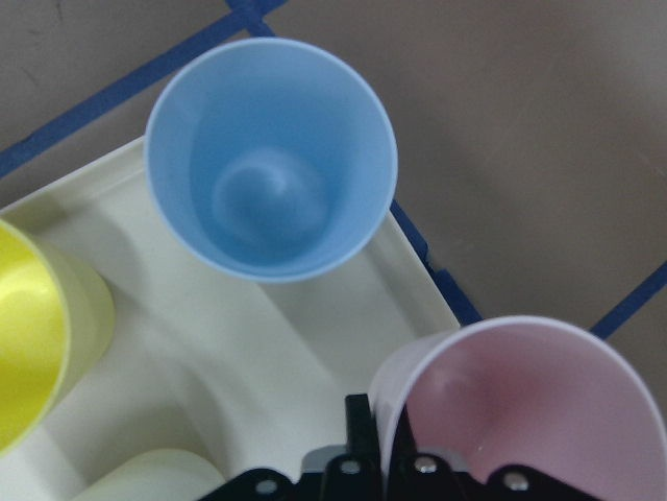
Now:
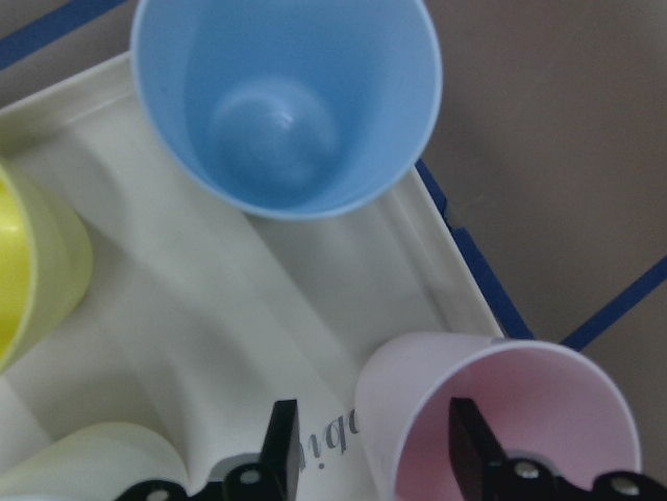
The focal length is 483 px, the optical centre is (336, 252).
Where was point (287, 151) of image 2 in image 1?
[281, 211]
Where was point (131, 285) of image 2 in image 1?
[149, 335]
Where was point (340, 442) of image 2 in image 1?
hidden
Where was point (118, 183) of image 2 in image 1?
[136, 246]
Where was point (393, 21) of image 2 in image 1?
[356, 109]
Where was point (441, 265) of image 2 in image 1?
[425, 305]
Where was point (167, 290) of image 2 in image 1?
[180, 338]
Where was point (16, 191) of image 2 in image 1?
[54, 268]
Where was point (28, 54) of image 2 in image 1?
[59, 141]
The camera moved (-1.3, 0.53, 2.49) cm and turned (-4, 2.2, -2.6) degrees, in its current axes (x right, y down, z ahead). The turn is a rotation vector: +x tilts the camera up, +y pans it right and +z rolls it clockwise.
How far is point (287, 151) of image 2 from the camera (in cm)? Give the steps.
In image 1: (281, 211)
Lens distortion: small
Without the rotation = (281, 211) rotated by (4, -2.2, 2.6) degrees = (264, 174)
Disparity in x = 264 - 287 = -23 px
Pixels from centre = 264 - 336 = -72 px
Depth = (focal length * move right - pixels from centre * move ahead) / disparity = (483 * (-1.3) - (-72) * 2.49) / (-23) = (-627.9 - (-179.28)) / (-23) = -448.62 / (-23) = 19.5 cm
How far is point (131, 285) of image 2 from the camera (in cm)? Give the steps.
In image 1: (149, 335)
Lens distortion: small
Without the rotation = (149, 335) rotated by (4, -2.2, 2.6) degrees = (126, 293)
Disparity in y = 293 - 285 = 8 px, too small to triangulate
Depth: about 19.0 cm
